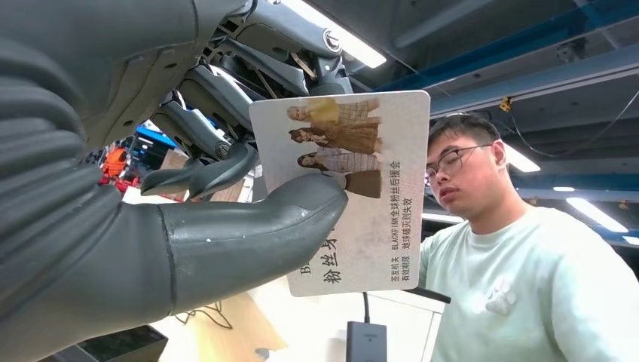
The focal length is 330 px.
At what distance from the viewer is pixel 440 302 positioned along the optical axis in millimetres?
497

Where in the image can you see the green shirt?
[543,286]

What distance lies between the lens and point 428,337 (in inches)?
19.07

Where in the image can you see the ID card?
(369, 173)

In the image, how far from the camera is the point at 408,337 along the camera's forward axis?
1.553 feet
